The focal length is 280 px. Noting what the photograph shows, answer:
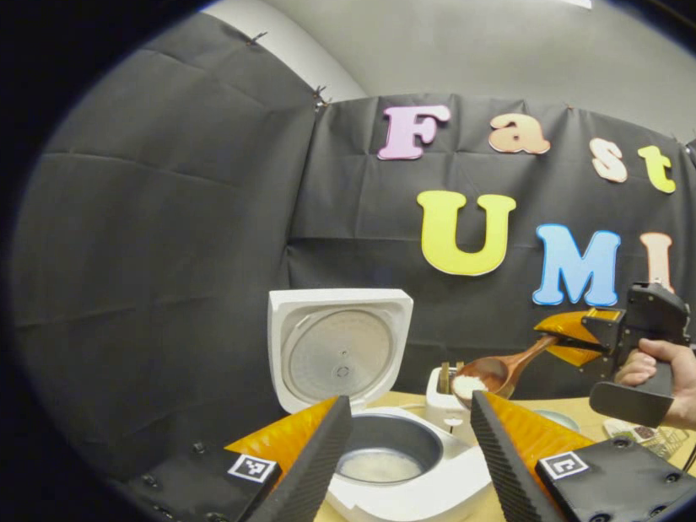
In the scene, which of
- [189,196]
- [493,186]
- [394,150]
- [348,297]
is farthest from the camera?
[394,150]

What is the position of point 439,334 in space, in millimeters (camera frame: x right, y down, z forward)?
(313, 293, 866)

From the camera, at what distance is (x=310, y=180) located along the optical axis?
44.91 inches

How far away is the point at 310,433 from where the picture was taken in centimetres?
9.6

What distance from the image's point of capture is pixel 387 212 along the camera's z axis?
997 mm

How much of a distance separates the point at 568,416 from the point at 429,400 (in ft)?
1.590

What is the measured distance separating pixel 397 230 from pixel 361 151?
1.498 ft

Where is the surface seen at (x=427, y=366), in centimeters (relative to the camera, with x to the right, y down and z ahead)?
(27.3, 43.2, 86.6)

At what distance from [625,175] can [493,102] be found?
68.8 cm

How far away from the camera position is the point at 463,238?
887 mm

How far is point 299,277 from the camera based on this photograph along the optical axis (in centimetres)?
108.7

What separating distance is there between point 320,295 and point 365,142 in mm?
961

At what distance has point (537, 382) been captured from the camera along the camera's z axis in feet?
2.270

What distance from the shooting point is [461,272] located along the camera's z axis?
0.859 metres

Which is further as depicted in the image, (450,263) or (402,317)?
(450,263)

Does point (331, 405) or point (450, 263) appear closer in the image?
point (331, 405)

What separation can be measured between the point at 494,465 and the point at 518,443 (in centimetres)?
1.6

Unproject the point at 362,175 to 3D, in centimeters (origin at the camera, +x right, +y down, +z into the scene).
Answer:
(4.6, -40.0, 106.5)

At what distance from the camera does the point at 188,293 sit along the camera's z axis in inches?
28.38

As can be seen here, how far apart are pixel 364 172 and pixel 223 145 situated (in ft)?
1.916

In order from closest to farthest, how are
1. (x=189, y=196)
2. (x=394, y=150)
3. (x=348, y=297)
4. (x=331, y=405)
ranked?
1. (x=331, y=405)
2. (x=348, y=297)
3. (x=189, y=196)
4. (x=394, y=150)

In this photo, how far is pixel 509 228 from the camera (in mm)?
813

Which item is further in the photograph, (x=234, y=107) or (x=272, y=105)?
(x=272, y=105)
